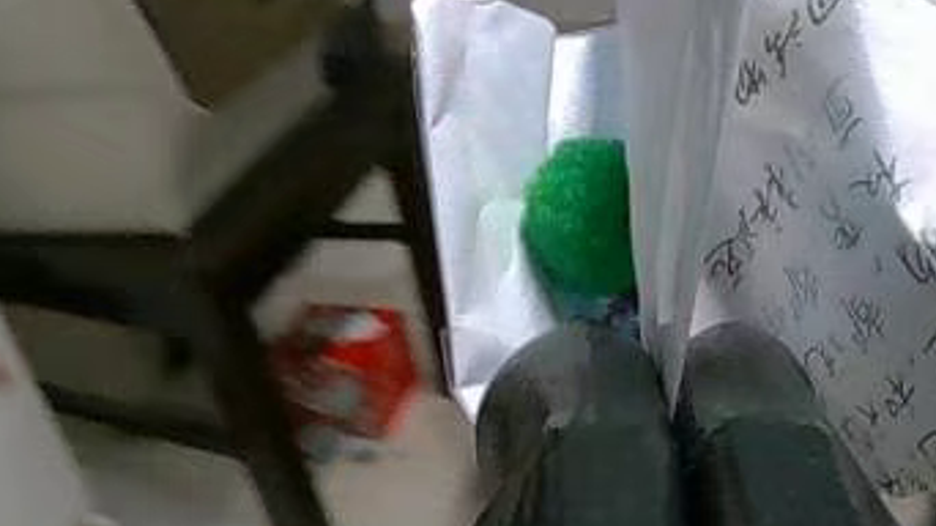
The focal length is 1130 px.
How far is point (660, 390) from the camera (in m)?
0.087
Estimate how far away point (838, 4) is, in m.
0.104
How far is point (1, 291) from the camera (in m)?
0.968
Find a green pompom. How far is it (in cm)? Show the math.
Pixel: (578, 193)
Opposite edges: (571, 141), (580, 294)
Size in pixels = √((580 - 571)² + (294 - 141)²) = 153 px
Real size ≈ 1.7 cm
Distance = focal length × real size / size in pixels = 1130 × 1.7 / 153 = 12.6 cm
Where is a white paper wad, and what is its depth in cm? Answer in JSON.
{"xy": [912, 110], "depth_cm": 10.2}
